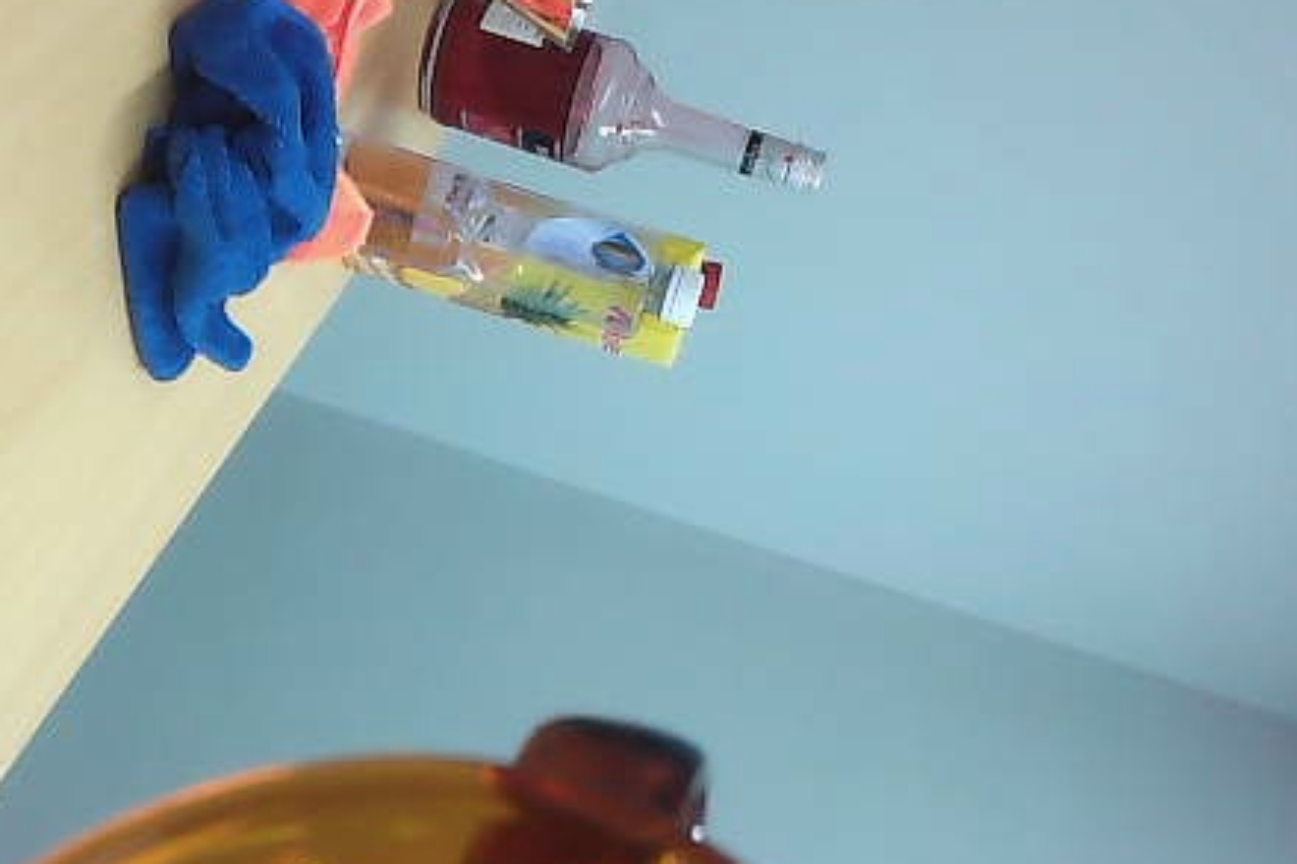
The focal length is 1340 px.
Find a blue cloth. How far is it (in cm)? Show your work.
Location: (237, 178)
Edges: (169, 379), (286, 5)
Span in pixels = sqrt((286 - 169)^2 + (379 - 5)^2) = 392 px
Real span: about 17.4 cm
Depth = focal length * real span / span in pixels = 1340 * 17.4 / 392 = 59.5 cm
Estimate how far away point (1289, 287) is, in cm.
185.8
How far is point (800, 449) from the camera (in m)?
2.29
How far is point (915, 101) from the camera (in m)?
1.81
